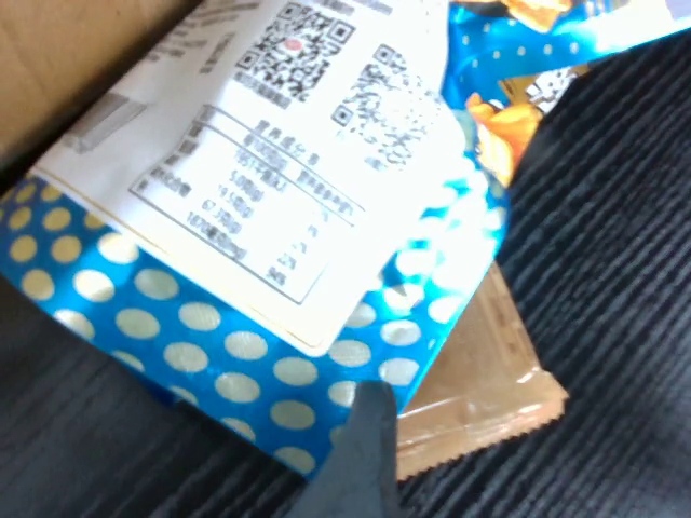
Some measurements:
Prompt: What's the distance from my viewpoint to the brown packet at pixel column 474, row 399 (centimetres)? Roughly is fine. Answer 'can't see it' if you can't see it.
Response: 17 centimetres

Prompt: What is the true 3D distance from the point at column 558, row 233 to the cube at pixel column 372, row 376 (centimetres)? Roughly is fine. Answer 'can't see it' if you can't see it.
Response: can't see it

